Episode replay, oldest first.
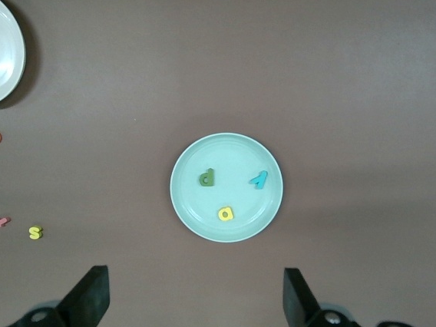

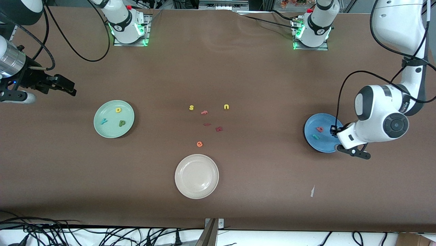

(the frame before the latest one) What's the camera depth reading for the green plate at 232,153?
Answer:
0.534 meters
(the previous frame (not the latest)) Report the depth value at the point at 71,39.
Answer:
0.518 meters
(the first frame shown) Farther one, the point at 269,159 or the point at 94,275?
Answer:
the point at 269,159
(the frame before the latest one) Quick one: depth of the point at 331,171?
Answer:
0.539 meters
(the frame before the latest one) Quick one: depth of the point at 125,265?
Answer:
0.579 meters
